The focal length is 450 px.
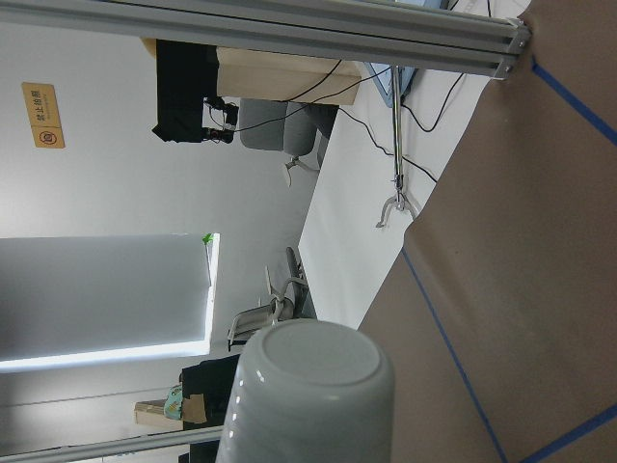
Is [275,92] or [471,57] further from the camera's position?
[275,92]

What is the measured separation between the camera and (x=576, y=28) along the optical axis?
0.484 meters

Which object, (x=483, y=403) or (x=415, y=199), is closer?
(x=483, y=403)

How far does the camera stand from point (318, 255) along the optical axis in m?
1.608

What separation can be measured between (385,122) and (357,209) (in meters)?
0.276

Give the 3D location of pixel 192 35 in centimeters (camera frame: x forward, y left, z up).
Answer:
(44.6, 11.7, 19.5)

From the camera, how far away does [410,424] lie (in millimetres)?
838

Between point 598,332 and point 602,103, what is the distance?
9.38 inches

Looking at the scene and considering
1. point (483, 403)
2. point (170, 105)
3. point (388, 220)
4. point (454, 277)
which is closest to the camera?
point (483, 403)

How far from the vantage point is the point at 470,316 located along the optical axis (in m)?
0.663

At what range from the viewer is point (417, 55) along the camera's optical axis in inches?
20.51

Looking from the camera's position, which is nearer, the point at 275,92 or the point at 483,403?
the point at 483,403

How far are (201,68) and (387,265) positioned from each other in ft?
2.247

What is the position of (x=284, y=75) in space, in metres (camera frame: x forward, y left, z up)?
(1.200, 0.067, 0.415)

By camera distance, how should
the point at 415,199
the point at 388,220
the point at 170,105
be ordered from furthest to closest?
the point at 170,105
the point at 388,220
the point at 415,199

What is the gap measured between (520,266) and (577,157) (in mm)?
153

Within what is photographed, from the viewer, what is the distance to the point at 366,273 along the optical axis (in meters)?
1.233

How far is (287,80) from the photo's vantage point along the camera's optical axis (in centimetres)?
121.3

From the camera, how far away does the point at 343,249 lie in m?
1.389

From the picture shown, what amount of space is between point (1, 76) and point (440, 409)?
8.547 ft

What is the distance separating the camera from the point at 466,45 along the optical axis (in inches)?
20.76

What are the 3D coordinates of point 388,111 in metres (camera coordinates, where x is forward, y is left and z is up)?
(1.100, -0.196, 0.293)

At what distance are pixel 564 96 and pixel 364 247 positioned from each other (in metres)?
0.781
